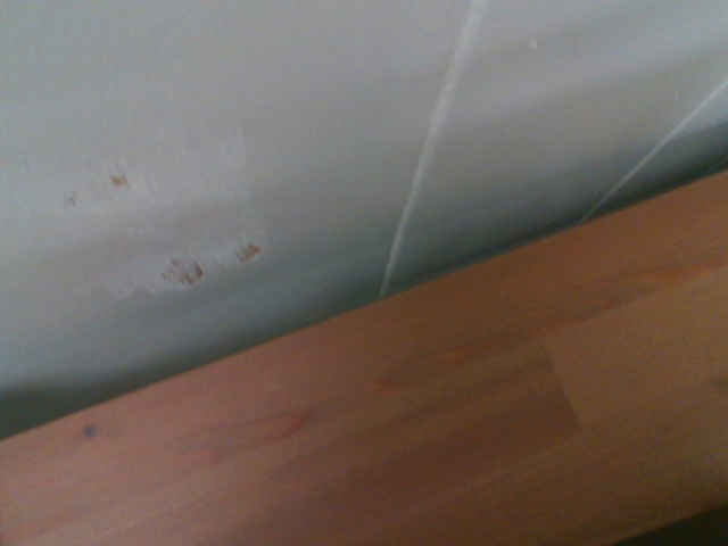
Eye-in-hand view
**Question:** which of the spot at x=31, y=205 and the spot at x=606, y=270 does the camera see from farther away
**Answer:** The spot at x=606, y=270.

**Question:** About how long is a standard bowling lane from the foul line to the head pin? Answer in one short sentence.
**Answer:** It is about 18.3 metres, or 60 feet, long.

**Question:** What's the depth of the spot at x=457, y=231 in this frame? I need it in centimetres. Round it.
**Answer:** About 37 centimeters.

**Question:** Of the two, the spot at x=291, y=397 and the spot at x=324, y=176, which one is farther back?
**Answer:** The spot at x=291, y=397.

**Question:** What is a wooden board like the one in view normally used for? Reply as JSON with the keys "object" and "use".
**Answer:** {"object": "wooden board", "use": "making furniture or shelves, or serving as a flat surface to put things on"}

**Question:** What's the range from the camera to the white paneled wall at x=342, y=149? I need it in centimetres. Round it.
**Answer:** About 22 centimeters.

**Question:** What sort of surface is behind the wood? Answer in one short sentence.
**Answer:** It is a pale, flat surface split up by thin light lines, like a paneled wall.

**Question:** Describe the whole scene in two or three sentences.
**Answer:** A reddish-brown wooden board runs diagonally across the lower part of the photo. Behind it is a pale grey surface with thin light lines and a few small brown marks on the left. The picture is somewhat dim and blurry.

